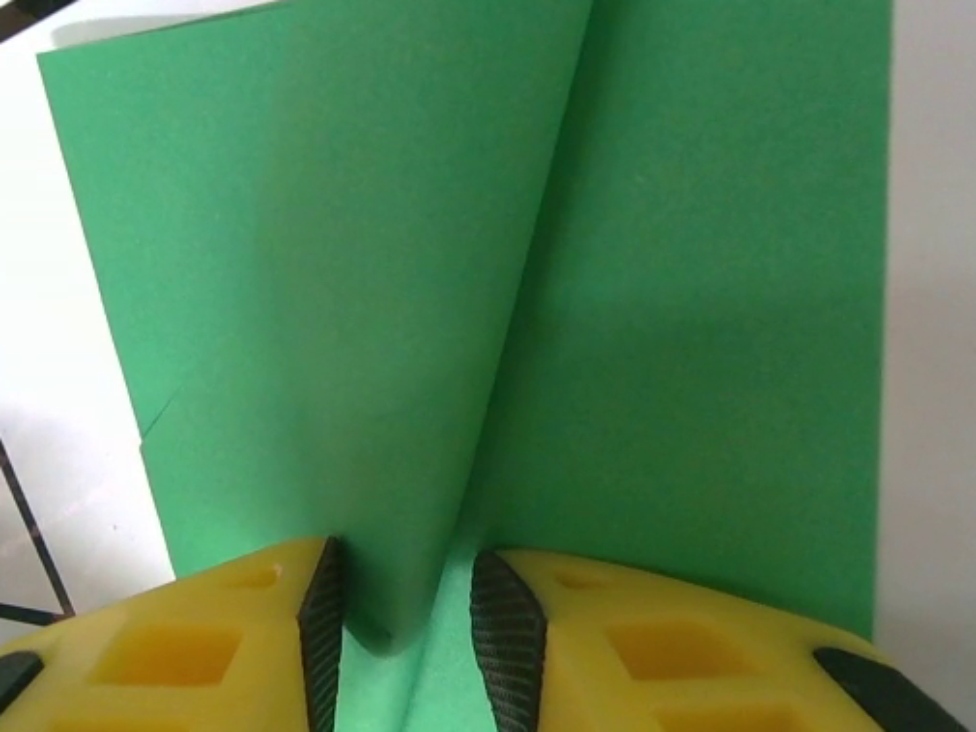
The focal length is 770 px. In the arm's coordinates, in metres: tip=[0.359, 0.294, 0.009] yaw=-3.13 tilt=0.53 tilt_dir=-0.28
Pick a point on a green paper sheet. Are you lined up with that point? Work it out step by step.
Green paper sheet: at (306, 176)
Going straight down, the gripper lands at: (424, 573)
Offset right in the image ≈ -0.007 m
Offset up in the image ≈ 0.050 m
Image right, in the arm's axes = (cos(yaw), sin(yaw)) = (cos(-3.13), sin(-3.13)) = (-1.000, -0.012)
Image up, in the arm's axes = (-sin(yaw), cos(yaw)) = (0.012, -1.000)
Move = offset right · image right + offset up · image up = -0.007 · (-1.000, -0.012) + 0.050 · (0.012, -1.000) = (0.008, -0.050) m
Target = tip + move = (0.359, 0.294) + (0.008, -0.050) = (0.367, 0.244) m
Length of the move = √(0.008² + (-0.050)²) = 0.051 m
Lined up (within 0.02 m)? 0.051 ≥ 0.02, so no
